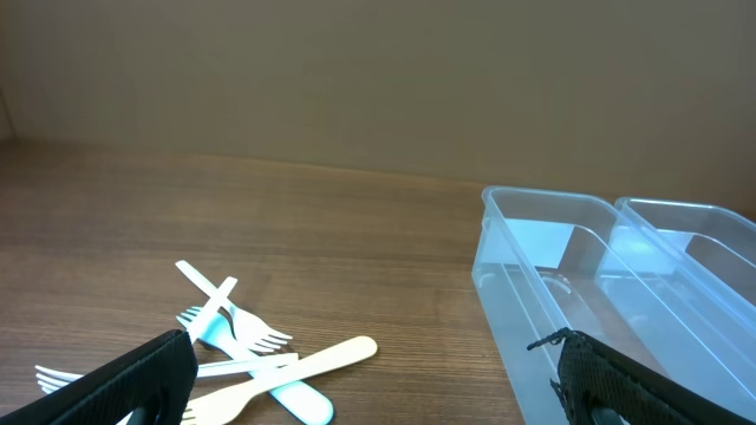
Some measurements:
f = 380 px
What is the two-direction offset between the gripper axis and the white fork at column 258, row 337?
0.096 m left, 0.152 m down
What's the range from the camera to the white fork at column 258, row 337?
0.307 m
